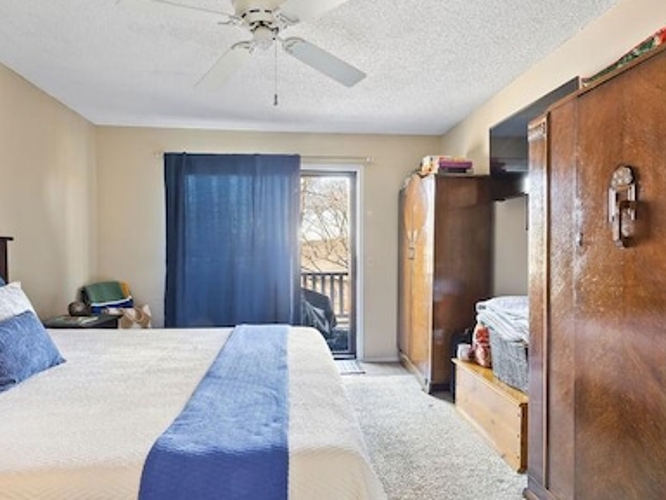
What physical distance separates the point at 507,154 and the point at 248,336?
2305 mm

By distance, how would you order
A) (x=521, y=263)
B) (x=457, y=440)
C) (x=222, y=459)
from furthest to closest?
(x=521, y=263)
(x=457, y=440)
(x=222, y=459)

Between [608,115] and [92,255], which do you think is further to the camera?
[92,255]

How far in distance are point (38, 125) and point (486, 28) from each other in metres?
3.26

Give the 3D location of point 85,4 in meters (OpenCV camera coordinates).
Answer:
(-1.21, -1.20, 2.41)

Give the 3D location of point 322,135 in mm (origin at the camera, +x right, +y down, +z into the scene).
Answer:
(-101, -1184, 5058)

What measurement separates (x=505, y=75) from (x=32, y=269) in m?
3.70

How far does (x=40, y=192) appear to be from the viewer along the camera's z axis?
378 cm

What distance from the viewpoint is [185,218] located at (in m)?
4.86

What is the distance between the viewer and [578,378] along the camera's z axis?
6.47 ft

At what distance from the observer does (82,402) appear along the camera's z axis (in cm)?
173

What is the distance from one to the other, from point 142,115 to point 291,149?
1428 mm

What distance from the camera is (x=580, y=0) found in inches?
90.5

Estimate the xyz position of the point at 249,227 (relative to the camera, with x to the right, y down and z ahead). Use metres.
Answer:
(-0.82, -0.23, 4.90)

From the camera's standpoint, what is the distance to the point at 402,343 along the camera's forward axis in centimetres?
503

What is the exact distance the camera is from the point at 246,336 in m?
2.83

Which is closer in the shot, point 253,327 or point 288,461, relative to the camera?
point 288,461

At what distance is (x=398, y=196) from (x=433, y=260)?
1.37 m

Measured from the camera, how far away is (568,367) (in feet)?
6.73

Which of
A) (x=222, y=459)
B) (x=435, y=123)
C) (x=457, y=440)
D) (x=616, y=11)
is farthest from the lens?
(x=435, y=123)

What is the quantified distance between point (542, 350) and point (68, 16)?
2.90m

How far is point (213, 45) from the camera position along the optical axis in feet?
9.44

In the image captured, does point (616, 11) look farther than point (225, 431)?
Yes
